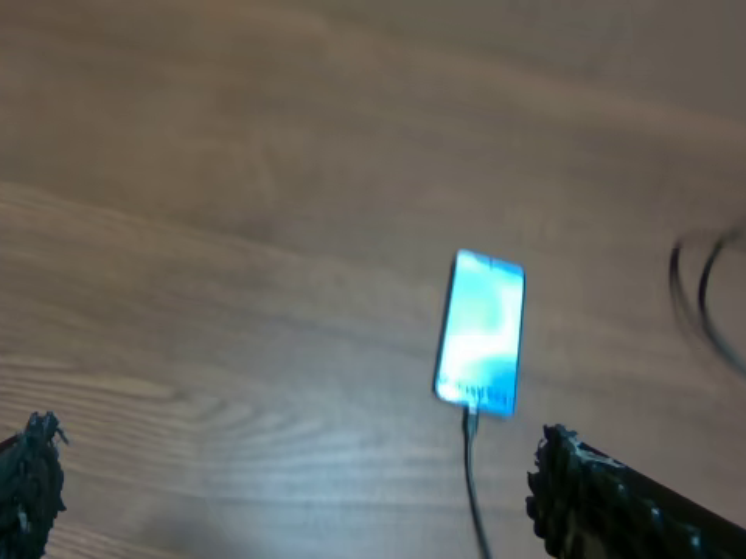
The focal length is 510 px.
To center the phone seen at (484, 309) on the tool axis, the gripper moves 179 mm right and 176 mm down.
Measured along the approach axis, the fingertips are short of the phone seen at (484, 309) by 370 mm.
